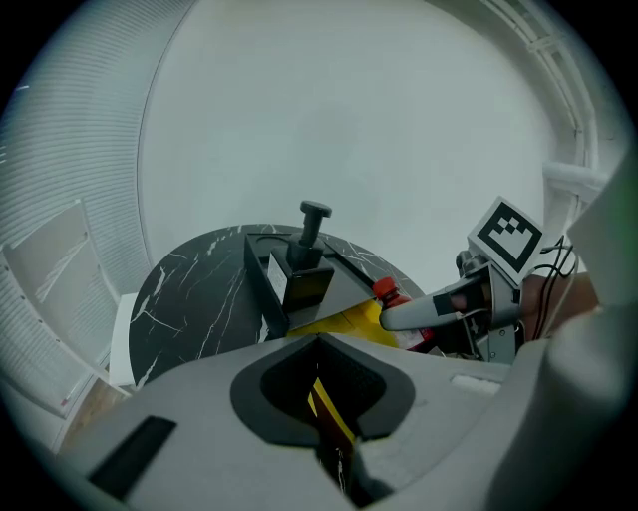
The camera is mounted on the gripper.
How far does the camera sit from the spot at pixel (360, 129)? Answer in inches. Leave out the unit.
22.7
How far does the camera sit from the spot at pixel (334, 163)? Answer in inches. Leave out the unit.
25.5
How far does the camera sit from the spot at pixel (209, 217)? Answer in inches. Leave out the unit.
28.6
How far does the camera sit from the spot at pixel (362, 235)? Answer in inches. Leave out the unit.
30.4
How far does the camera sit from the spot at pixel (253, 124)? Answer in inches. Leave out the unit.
22.0
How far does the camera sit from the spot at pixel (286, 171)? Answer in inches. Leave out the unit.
26.1
